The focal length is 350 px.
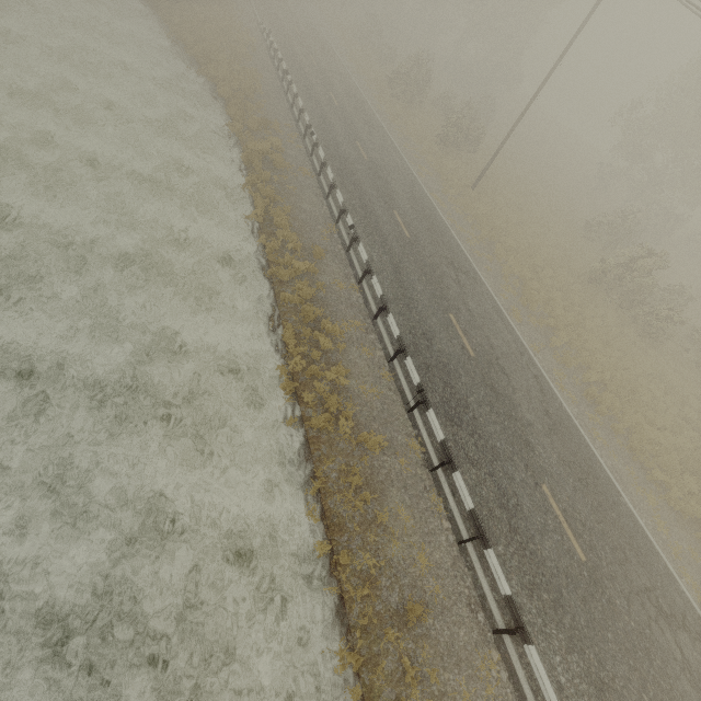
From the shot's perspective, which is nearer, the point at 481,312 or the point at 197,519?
the point at 197,519

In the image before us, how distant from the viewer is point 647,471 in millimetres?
13633

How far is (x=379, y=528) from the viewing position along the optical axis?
366 inches

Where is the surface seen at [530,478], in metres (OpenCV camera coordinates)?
(5.95, 4.21, 11.57)

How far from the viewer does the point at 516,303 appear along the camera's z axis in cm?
1828

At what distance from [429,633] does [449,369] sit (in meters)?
8.03

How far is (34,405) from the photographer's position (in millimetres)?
8797

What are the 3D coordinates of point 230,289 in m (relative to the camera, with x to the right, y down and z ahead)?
(-4.48, -2.27, 13.09)

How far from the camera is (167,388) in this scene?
400 inches

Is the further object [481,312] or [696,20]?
[696,20]

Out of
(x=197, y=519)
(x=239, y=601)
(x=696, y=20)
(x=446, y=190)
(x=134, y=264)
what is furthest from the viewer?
(x=696, y=20)

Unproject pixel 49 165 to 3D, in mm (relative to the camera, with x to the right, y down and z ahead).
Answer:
(-11869, -7285, 13836)

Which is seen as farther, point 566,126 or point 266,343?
point 566,126

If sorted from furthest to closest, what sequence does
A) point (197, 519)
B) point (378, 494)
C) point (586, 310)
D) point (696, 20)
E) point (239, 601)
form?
point (696, 20) → point (586, 310) → point (378, 494) → point (197, 519) → point (239, 601)

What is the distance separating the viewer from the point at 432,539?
958cm

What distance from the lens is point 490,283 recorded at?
18578 millimetres

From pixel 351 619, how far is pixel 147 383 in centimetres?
809
